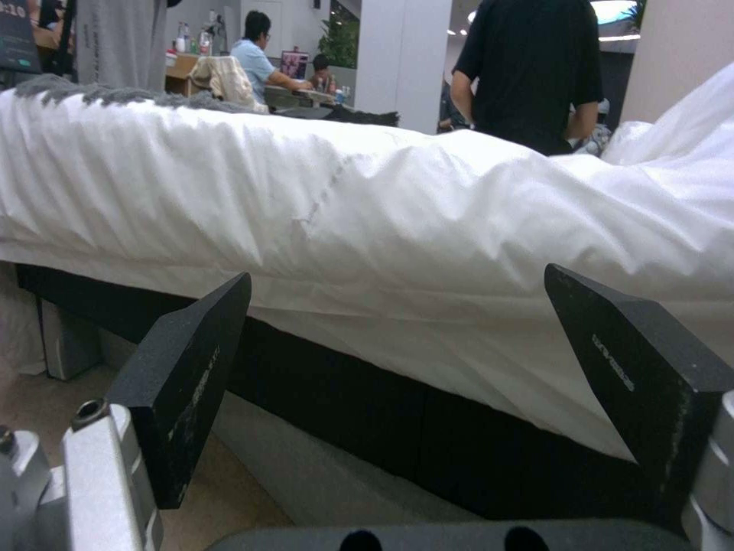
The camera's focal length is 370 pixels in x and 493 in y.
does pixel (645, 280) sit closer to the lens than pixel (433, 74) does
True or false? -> True
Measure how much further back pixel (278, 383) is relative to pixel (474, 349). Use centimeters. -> 16.8 centimetres
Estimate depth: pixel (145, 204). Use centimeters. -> 52.0 centimetres
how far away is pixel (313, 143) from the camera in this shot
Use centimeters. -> 44.5 centimetres
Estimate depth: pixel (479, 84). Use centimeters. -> 132.8 centimetres
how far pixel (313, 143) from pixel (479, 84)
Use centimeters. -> 107.2 centimetres
